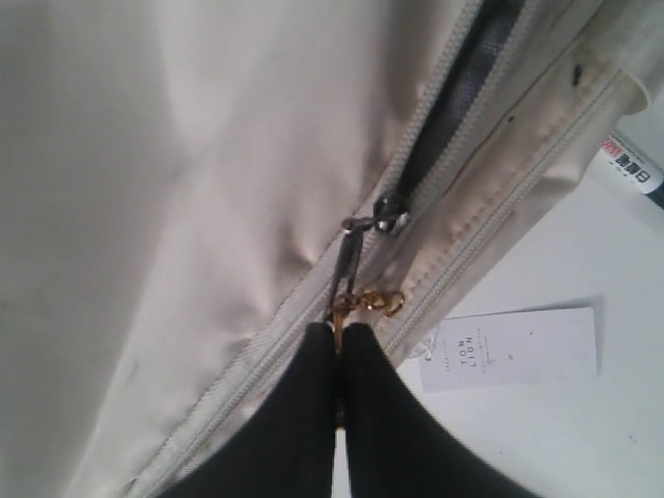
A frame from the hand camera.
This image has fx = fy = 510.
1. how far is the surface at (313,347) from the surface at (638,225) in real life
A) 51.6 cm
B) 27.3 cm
B
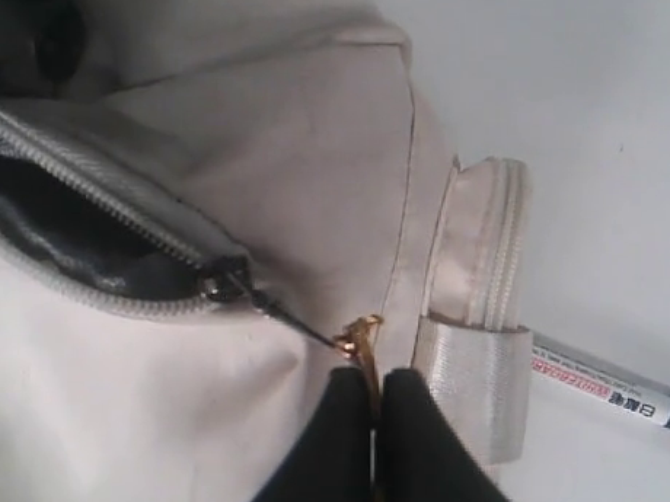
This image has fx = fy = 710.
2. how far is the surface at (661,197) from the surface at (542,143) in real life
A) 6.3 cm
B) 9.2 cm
A
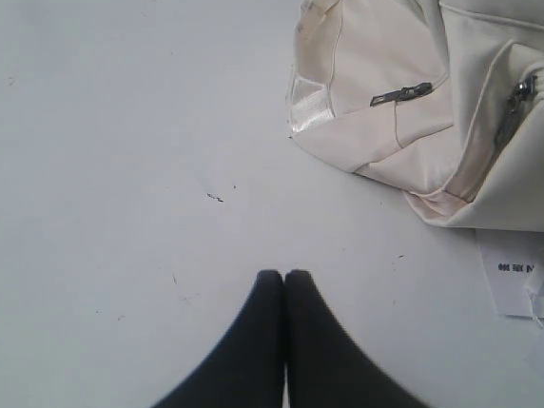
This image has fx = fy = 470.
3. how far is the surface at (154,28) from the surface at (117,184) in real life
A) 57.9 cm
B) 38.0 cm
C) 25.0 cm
C
